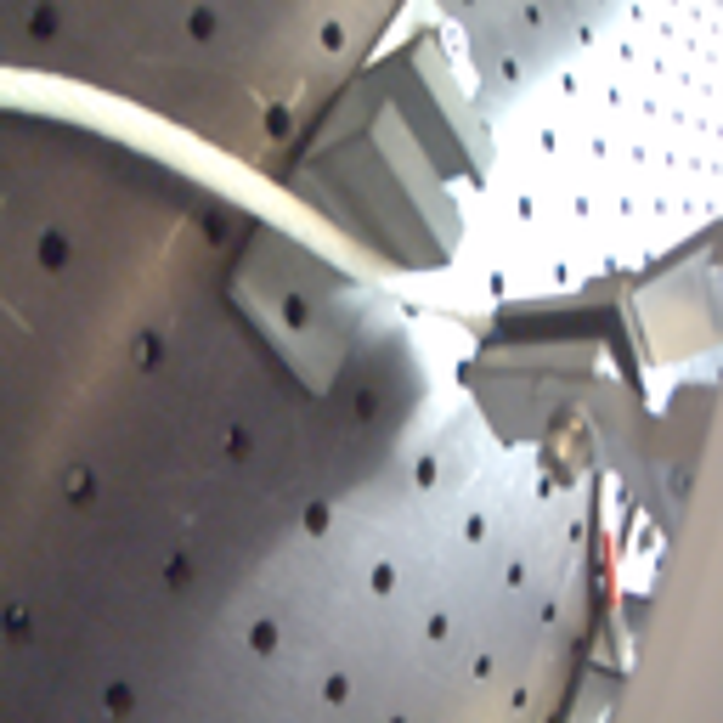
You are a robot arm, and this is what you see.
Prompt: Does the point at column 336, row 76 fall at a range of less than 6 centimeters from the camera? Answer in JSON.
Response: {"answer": false}

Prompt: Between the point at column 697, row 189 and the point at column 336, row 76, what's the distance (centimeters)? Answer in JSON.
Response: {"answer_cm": 22.2}

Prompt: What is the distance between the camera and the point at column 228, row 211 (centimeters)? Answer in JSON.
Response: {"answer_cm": 12.2}

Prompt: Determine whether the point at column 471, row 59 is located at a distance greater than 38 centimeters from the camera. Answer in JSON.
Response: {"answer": false}

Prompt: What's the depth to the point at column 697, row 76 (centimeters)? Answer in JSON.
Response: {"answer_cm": 27.5}

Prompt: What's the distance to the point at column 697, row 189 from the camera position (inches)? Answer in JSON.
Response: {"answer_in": 10.6}

